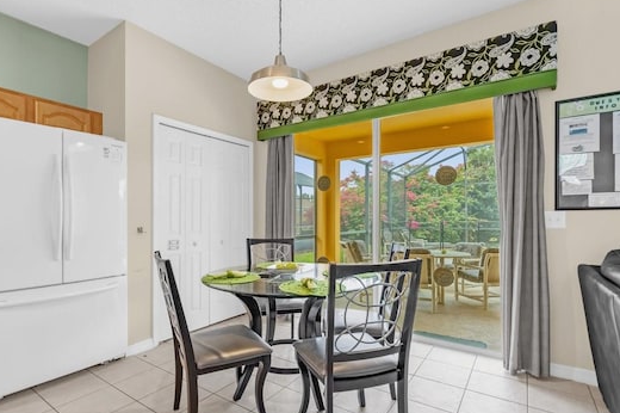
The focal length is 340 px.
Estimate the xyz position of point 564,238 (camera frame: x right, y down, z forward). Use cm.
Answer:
(189, 24, 266)

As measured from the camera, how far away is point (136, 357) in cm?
286

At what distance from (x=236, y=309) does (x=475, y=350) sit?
2.53 metres

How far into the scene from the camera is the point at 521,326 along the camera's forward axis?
8.88ft

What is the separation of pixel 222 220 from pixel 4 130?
2.14m

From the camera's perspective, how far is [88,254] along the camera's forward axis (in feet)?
8.30

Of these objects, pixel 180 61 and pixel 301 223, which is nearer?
pixel 180 61

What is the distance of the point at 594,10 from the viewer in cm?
257

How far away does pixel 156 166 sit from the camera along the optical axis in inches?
124

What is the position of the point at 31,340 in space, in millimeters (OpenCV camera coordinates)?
(-1920, 923, 2215)

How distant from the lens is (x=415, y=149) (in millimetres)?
3465

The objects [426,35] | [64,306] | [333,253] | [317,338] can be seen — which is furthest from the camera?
[333,253]

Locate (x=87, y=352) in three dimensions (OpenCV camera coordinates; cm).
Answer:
(-172, 113, 251)

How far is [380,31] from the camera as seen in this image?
10.5ft

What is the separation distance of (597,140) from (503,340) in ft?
5.36

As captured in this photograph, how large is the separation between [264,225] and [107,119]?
211cm

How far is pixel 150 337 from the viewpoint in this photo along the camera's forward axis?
3.08m

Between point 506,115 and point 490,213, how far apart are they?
32.4 inches

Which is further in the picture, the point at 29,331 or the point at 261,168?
the point at 261,168

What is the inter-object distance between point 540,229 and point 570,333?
2.59 ft

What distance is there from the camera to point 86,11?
2.76 metres

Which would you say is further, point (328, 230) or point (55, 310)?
point (328, 230)

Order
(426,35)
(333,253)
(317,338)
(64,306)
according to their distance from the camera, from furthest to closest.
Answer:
1. (333,253)
2. (426,35)
3. (64,306)
4. (317,338)
